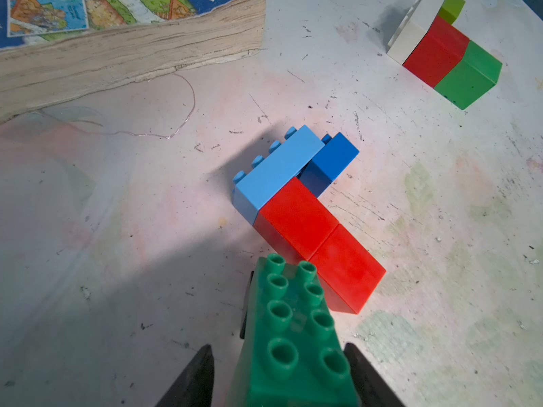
**Which is closer to the camera if you compare the light-blue brick at (280, 168) and the surface at (411, 20)?**
the light-blue brick at (280, 168)

**Next: the surface at (359, 92) or the red bricks at (314, 239), which is closer to the camera?**
the red bricks at (314, 239)

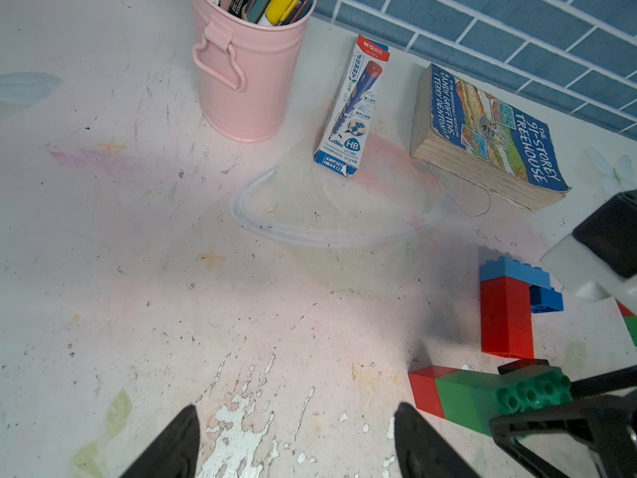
**Which is closer to the camera if you compare the pink pen cup at (250, 83) and the pencil box at (353, 107)?**
the pink pen cup

**Next: the surface at (522, 139) or the surface at (176, 106), which is closer to the camera?**
the surface at (176, 106)

